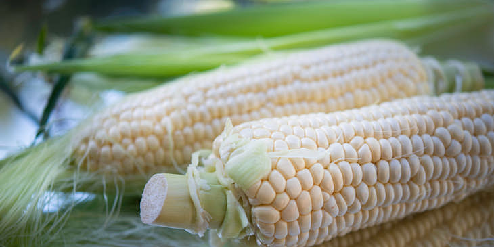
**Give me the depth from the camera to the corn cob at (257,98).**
About 26.5 centimeters.

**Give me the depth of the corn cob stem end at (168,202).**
About 19.2 centimeters.

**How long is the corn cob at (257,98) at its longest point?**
About 21.0 centimeters.

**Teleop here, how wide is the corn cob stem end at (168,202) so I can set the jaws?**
About 2.3 centimeters.

